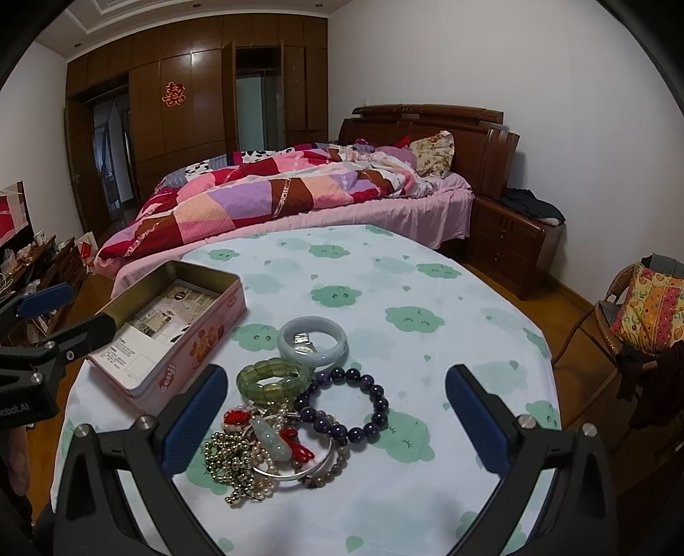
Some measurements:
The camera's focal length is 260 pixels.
Query: From where the camera is, is point (240, 87) the more distant one compared to point (462, 413)? (Y/N)
Result: Y
Query: Where along the depth axis is point (311, 296), counting from the camera? Tell me briefly.
Result: The depth is 0.35 metres.
Query: Which is at less depth: point (380, 106) or point (426, 406)? Tell me briefly.
Result: That's point (426, 406).
Query: Could you check which is nearer to the camera, point (144, 142) or point (473, 256)? Tell me briefly.
Result: Point (473, 256), by the look of it.
